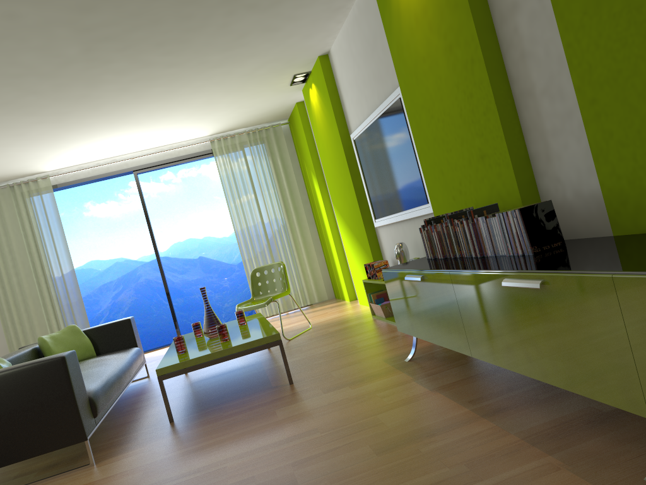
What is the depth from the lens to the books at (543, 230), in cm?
228.2
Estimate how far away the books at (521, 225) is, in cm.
231.2
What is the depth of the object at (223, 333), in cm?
396.2
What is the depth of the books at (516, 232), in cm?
242.1
